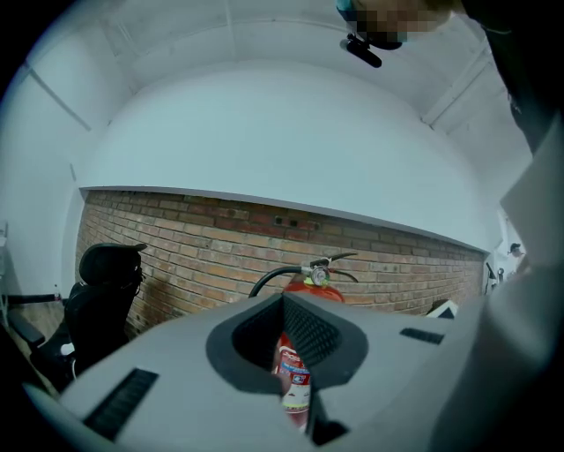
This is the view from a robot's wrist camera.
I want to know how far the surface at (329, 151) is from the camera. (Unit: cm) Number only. 57.5
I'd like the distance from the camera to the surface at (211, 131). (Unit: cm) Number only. 58.2
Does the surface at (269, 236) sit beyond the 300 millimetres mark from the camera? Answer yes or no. Yes.
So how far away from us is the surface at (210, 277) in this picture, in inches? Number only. 23.4
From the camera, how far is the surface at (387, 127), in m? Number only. 0.613
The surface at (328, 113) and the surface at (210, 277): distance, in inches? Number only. 43.4
